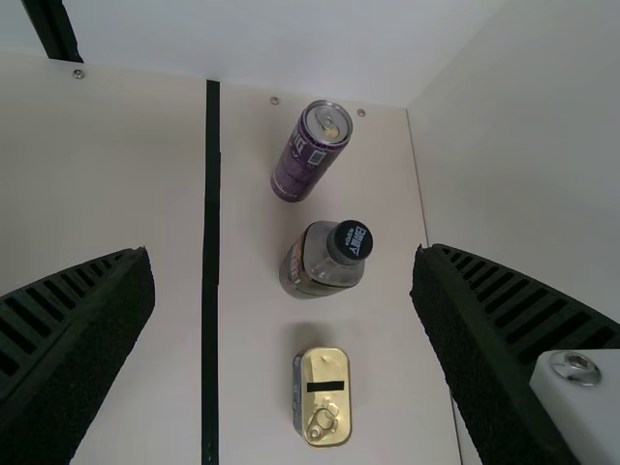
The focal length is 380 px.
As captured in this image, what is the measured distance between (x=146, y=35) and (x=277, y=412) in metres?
0.473

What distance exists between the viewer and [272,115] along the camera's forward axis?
55.3 centimetres

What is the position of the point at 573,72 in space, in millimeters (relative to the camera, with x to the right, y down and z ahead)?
(255, -155, 366)

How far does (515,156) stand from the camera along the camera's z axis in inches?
16.82

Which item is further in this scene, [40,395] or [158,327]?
[158,327]

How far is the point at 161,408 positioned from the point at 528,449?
42.2cm

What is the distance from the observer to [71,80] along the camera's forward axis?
0.479 metres

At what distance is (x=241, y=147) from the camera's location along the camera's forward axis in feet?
1.714

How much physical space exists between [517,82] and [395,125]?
216 mm

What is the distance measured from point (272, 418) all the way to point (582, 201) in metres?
0.390

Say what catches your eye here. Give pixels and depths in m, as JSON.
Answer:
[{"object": "bottle", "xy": [315, 261], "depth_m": 0.366}]

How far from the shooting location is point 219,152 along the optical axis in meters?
0.510

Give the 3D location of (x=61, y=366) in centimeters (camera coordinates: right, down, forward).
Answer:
(-4.3, 2.3, 6.6)

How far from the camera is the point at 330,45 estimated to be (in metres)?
0.496

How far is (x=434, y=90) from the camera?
570 millimetres

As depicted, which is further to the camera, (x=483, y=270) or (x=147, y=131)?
(x=147, y=131)

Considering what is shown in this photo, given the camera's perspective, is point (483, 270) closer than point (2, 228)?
Yes

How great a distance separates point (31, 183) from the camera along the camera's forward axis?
0.429 meters
